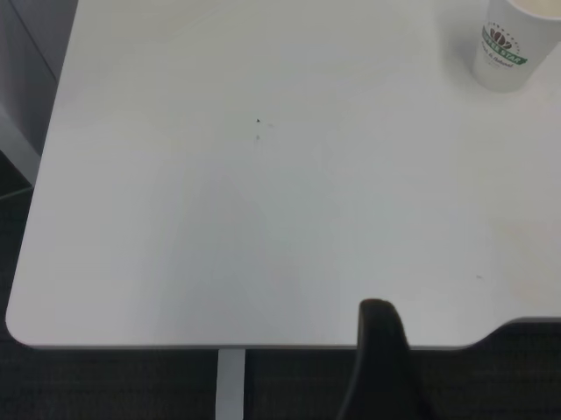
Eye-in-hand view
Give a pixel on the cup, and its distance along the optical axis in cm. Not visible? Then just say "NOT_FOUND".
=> <516, 45>, 52.2 cm
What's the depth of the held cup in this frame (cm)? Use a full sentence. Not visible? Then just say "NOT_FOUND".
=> NOT_FOUND
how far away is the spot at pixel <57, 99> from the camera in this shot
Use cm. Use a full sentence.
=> Looking through the camera, the spot at pixel <57, 99> is about 59.1 cm away.
